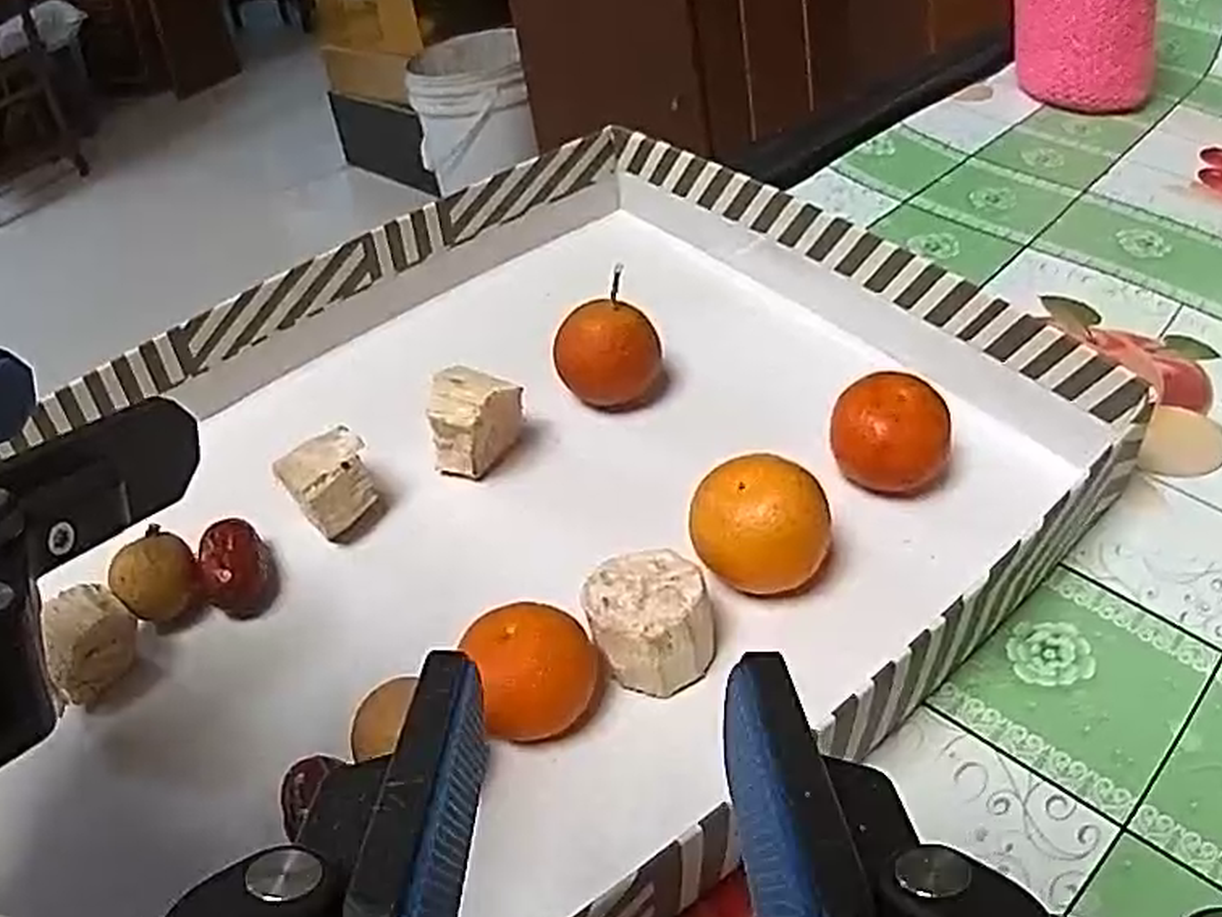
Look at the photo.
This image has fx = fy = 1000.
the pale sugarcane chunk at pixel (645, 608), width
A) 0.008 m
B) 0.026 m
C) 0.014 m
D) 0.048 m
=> B)
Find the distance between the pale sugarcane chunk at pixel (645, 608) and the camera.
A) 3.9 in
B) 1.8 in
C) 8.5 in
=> C)
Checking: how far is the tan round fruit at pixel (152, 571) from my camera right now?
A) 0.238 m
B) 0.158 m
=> A)
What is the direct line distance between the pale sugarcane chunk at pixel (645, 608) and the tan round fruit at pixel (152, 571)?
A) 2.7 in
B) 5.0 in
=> B)
